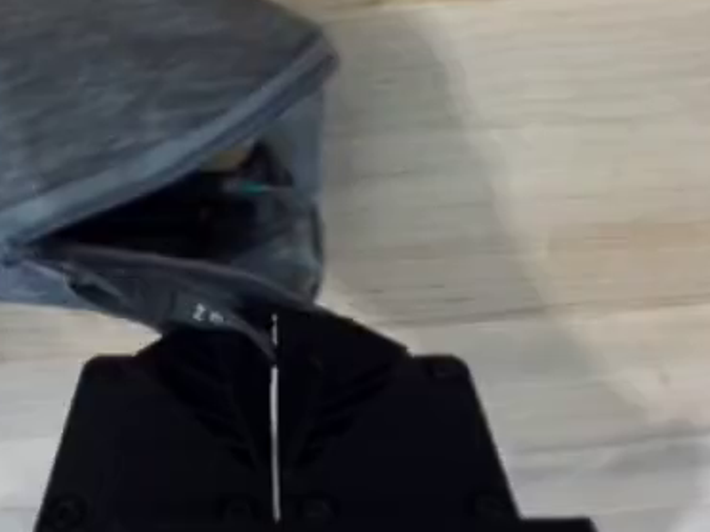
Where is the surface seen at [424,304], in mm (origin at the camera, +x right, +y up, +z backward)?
(29, -16, -304)

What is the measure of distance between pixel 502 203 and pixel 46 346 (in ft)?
0.637

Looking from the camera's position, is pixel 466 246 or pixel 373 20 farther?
pixel 466 246

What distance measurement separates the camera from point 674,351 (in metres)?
0.350

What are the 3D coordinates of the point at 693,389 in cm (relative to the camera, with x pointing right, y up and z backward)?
(16.6, -6.2, -36.8)

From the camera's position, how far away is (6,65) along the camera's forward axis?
160 millimetres

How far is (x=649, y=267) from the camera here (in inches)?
12.45

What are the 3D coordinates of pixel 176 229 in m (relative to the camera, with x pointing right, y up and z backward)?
(-0.055, 0.011, -0.210)

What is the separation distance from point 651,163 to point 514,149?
0.057 m

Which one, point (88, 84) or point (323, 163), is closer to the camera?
point (88, 84)

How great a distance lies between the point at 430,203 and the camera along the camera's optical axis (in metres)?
0.276

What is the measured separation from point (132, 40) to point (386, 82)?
10.4 cm

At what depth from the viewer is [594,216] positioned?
29.5 centimetres

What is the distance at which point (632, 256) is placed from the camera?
0.311 meters

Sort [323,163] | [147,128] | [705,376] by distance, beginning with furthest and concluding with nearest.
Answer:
[705,376] → [323,163] → [147,128]

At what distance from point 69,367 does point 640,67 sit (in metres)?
0.250

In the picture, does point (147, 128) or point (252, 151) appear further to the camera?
point (252, 151)

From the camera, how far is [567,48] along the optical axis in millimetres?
253

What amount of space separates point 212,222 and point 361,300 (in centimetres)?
10.1

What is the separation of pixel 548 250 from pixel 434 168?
0.219 feet

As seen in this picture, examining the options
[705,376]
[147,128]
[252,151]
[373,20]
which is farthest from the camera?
[705,376]

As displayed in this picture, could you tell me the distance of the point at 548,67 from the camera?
25.5 centimetres

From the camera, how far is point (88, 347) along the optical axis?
283 mm
